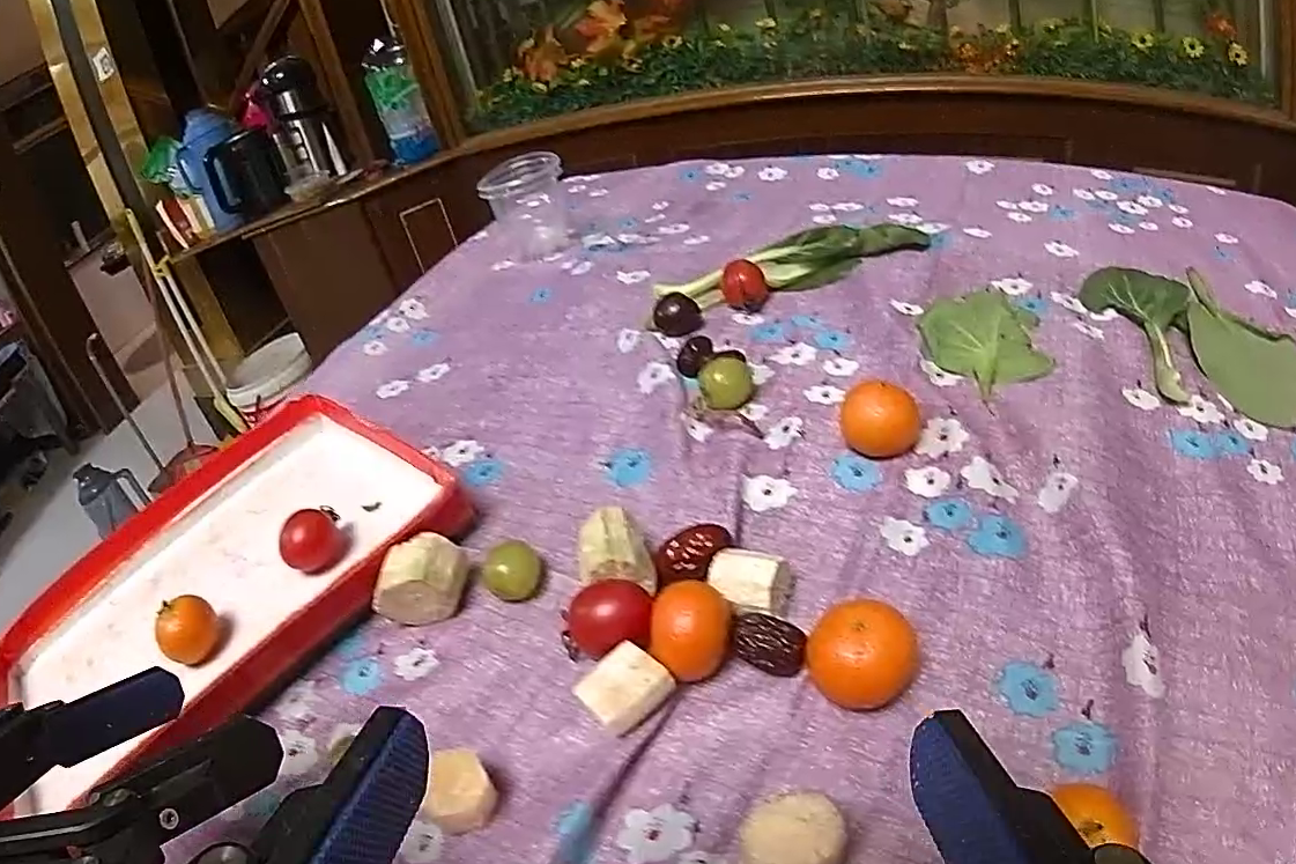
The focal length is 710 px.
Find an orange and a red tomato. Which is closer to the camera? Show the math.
Orange: at (861, 649), depth ~ 21.2 cm
Red tomato: at (611, 613), depth ~ 24.9 cm
Compare the depths: 21.2 < 24.9
Closer: orange
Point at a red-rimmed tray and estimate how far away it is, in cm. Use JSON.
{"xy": [206, 539], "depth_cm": 38.0}
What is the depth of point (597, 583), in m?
0.258
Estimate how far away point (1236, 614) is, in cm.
20.6
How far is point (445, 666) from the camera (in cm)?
27.7
